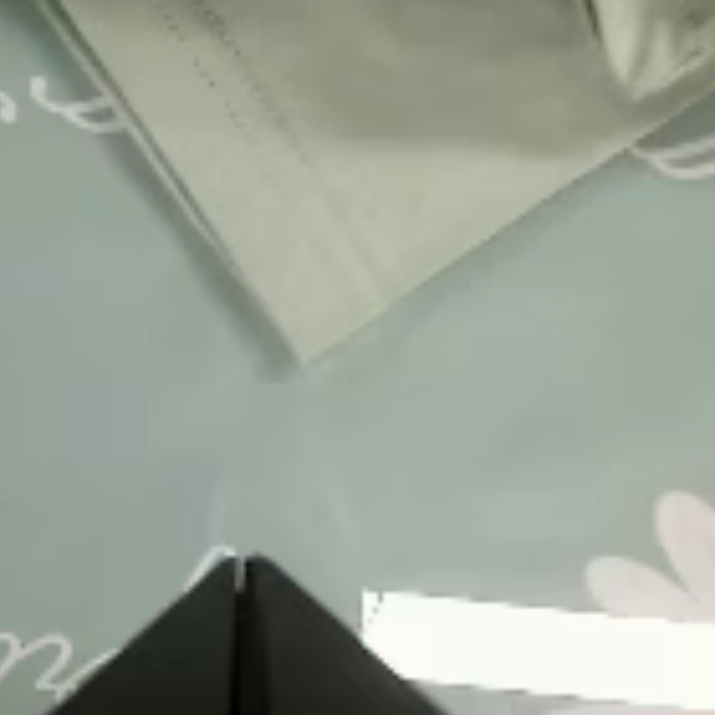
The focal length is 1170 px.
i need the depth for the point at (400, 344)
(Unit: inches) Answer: Maybe 9.7 in.
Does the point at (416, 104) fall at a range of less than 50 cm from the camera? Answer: Yes.
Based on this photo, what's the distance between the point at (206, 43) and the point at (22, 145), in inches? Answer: The distance is about 1.6 in.
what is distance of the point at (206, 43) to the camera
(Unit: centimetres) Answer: That's 21.9 cm.
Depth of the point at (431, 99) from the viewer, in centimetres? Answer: 22.7 cm.
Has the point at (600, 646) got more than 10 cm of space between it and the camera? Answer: Yes.
